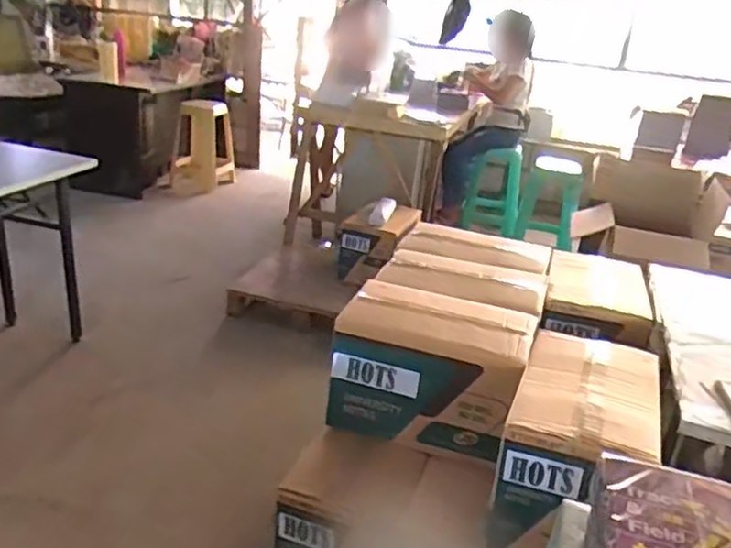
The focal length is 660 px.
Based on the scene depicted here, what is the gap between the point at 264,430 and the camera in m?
2.323

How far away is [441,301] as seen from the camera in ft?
5.703

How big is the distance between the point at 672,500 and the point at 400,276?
1229 millimetres

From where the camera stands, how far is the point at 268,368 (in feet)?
7.852

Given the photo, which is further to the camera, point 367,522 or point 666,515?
point 367,522

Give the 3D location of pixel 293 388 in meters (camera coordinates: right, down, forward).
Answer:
(-0.258, 0.409, 2.376)

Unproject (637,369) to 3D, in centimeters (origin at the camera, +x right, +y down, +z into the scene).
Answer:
(58.9, 20.8, 143.6)

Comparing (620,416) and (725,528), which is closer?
(725,528)

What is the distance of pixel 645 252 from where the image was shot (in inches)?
106.19

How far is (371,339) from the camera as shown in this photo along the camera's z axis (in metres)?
1.566

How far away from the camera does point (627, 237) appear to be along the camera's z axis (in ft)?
9.043

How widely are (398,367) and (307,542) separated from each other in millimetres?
450

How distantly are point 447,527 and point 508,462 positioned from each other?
14.23 inches

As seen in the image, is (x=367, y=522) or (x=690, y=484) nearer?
(x=690, y=484)

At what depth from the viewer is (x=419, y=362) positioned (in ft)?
5.124

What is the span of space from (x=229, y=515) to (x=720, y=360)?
1.555 metres

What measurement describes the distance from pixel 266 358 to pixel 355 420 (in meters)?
0.872

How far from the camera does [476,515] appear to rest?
148.9cm

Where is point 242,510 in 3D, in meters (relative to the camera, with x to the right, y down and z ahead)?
(-0.411, 0.790, 2.210)

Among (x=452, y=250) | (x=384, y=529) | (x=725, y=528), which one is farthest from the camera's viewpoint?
(x=452, y=250)

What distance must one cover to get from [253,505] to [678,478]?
5.743 feet

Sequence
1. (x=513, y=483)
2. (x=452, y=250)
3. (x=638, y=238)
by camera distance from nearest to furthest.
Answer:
(x=513, y=483), (x=452, y=250), (x=638, y=238)

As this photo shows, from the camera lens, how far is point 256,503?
2239 mm
